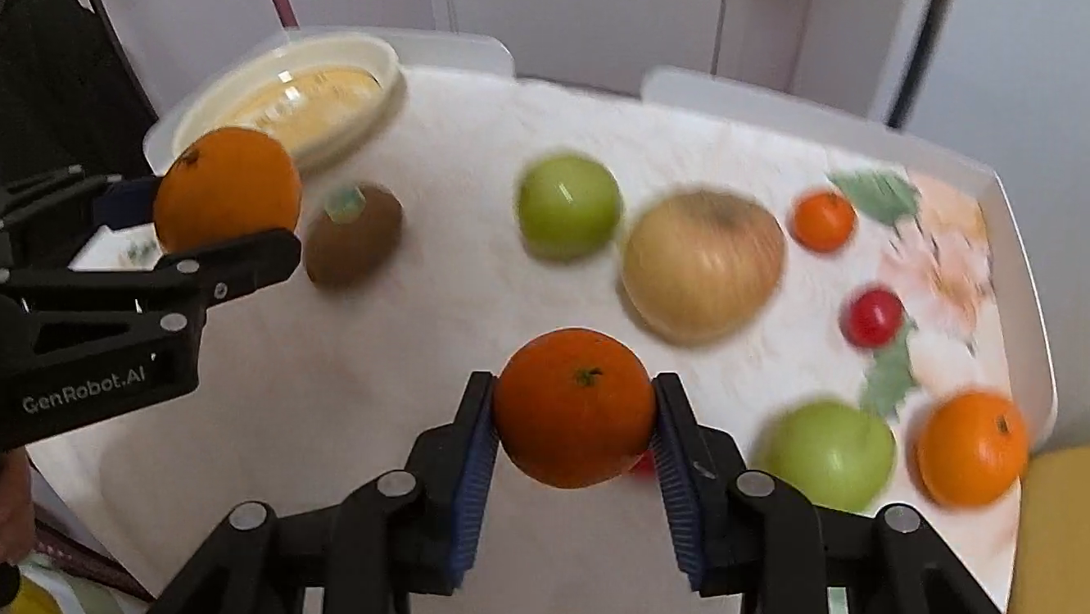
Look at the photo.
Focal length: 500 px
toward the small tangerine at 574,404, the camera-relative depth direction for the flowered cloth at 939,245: closer
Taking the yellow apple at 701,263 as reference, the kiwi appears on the left side in the photo.
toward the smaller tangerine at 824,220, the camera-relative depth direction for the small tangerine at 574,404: farther
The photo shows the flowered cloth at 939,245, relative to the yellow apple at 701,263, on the right.
